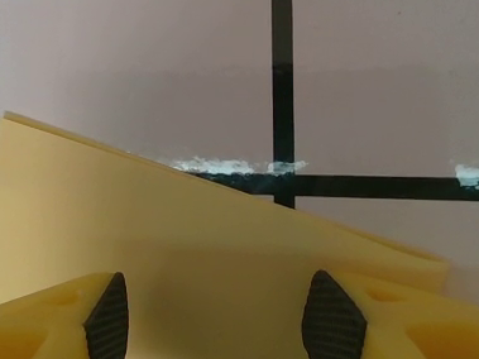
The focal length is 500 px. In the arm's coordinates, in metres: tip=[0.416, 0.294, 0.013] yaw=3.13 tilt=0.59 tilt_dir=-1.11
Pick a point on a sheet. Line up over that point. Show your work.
Sheet: at (188, 223)
Where the gripper would land: (226, 292)
Error right in the image ≈ -0.007 m
Error up in the image ≈ 0.013 m
Image right, in the arm's axes = (cos(yaw), sin(yaw)) = (cos(3.13), sin(3.13)) = (-1.000, 0.012)
Image up, in the arm's axes = (-sin(yaw), cos(yaw)) = (-0.012, -1.000)
Move = error right × image right + error up × image up = -0.007 × (-1.000, 0.012) + 0.013 × (-0.012, -1.000) = (0.007, -0.013) m
New position = tip + move = (0.416, 0.294) + (0.007, -0.013) = (0.423, 0.281) m
Length of the move = √(0.007² + (-0.013)²) = 0.015 m
Lined up before the move (within 0.02 m)? 0.015 < 0.02, so yes
